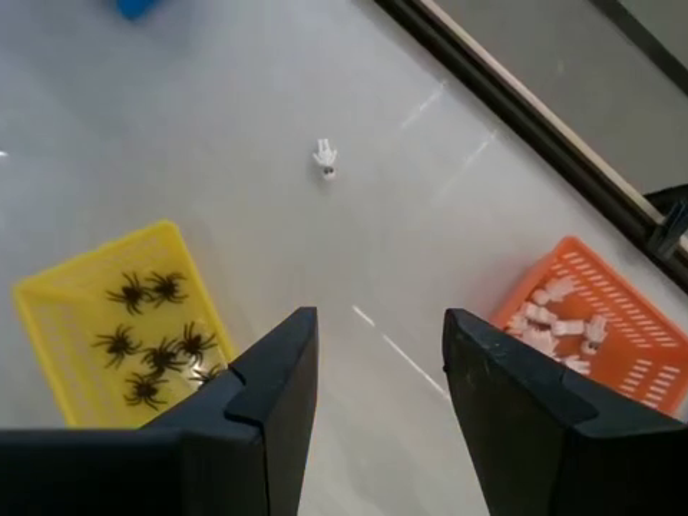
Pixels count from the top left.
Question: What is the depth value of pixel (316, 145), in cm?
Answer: In this image, the depth of pixel (316, 145) is roughly 39.8 cm.

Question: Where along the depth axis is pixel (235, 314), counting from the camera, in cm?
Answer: Pixel (235, 314) appears at a camera distance of 37.4 cm.

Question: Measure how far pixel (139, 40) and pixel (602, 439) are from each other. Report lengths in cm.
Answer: As the crow flies, pixel (139, 40) to pixel (602, 439) is 44.0 cm.

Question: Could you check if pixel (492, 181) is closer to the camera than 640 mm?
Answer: yes

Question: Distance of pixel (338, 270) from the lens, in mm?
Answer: The depth of pixel (338, 270) is 389 mm.

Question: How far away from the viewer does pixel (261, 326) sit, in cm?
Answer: The range from the camera to pixel (261, 326) is 37.5 cm.

